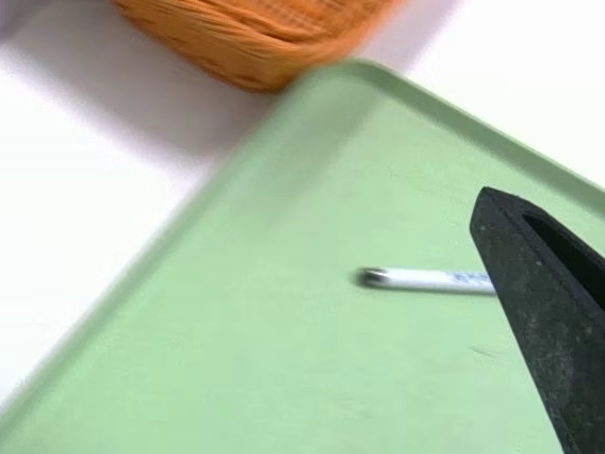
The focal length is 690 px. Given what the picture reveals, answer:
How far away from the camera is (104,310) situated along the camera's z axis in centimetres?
31.7

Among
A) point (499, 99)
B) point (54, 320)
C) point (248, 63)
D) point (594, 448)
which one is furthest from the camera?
point (499, 99)

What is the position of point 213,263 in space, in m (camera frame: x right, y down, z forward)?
(-0.045, 0.018, 0.343)

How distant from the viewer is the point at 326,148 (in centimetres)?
38.4

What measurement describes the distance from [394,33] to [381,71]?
0.148 feet

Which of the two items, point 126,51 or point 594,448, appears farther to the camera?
point 126,51

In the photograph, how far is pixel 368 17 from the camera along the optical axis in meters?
0.318

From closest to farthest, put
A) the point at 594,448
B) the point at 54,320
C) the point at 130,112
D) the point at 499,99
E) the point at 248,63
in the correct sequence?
1. the point at 594,448
2. the point at 54,320
3. the point at 248,63
4. the point at 130,112
5. the point at 499,99

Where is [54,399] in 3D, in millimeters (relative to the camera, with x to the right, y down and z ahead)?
(-113, 79, 300)

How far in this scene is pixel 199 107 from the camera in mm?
389

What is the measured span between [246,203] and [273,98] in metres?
0.071

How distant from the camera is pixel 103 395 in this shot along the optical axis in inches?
12.00

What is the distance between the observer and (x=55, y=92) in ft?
1.251

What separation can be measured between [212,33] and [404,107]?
13.5cm

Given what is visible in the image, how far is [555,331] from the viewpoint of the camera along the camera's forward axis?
10.4cm

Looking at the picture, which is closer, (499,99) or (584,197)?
(584,197)

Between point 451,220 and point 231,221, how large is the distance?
0.113 m

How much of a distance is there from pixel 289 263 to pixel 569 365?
0.828 feet

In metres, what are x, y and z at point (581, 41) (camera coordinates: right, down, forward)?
(0.162, -0.111, 0.447)

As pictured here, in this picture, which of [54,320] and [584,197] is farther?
[584,197]

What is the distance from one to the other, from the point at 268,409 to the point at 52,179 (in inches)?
6.55

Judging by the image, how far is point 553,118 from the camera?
0.417 meters

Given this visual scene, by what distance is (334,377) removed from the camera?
32.6cm
